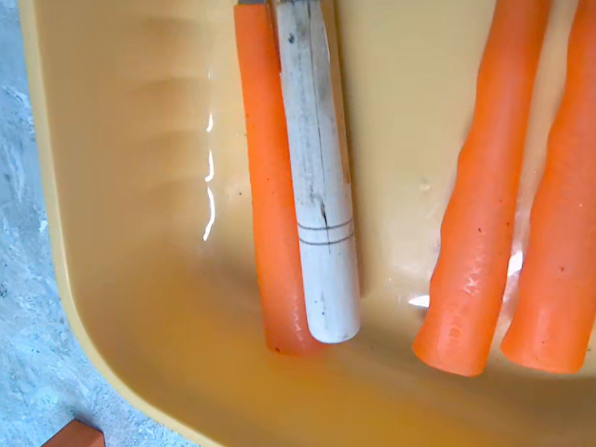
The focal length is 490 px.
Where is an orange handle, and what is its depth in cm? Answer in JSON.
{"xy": [451, 346], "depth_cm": 19.8}
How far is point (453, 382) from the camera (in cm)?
22.1
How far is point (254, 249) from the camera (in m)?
0.217
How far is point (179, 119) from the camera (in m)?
0.210
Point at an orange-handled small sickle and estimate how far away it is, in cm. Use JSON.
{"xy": [258, 54], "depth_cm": 18.4}
